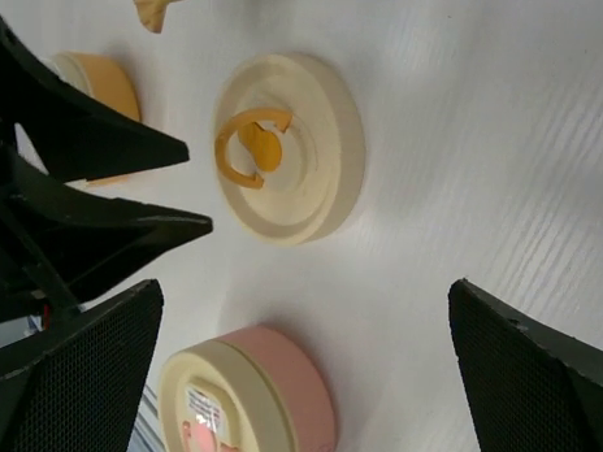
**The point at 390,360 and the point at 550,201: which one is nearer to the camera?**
point at 550,201

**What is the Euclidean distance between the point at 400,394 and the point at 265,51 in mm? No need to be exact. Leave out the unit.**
223

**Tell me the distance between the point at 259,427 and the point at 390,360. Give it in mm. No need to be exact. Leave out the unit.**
84

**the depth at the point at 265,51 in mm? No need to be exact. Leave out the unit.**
319

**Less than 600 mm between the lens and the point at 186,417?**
yes

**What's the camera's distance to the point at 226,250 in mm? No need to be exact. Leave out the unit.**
383

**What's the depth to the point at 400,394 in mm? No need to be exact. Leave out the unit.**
292

